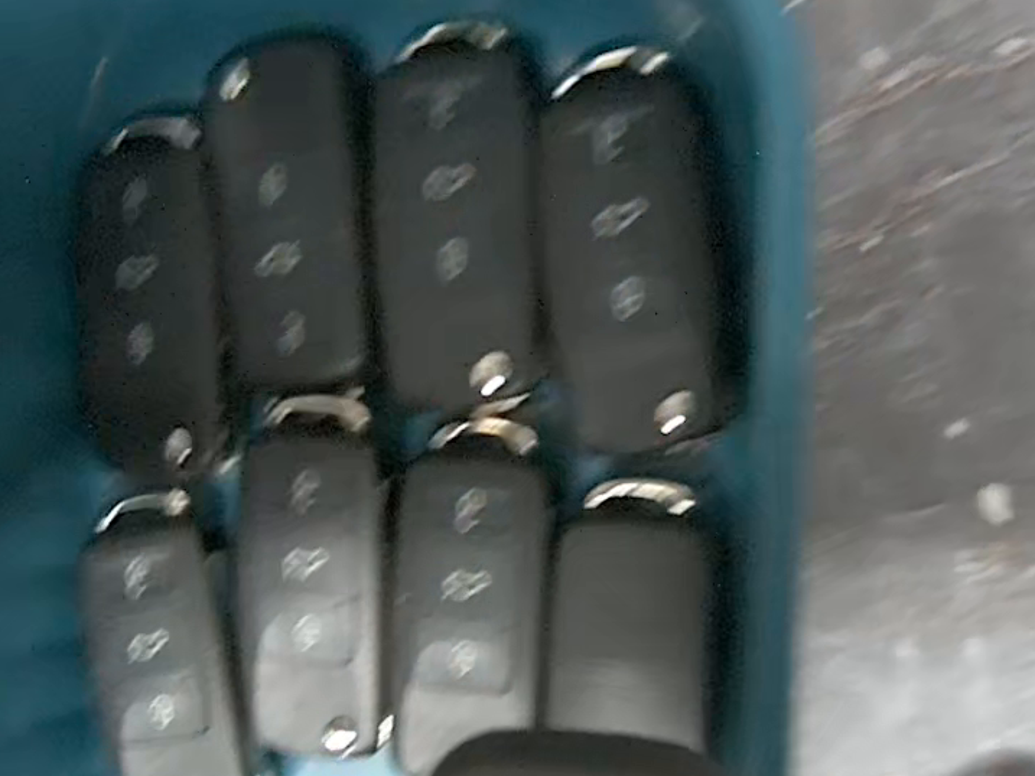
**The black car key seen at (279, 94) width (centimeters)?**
2.9 centimeters

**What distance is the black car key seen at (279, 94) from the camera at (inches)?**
7.5 inches

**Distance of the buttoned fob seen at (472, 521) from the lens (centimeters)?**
18.9 centimeters

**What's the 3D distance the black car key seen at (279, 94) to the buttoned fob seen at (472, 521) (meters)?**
0.087 meters

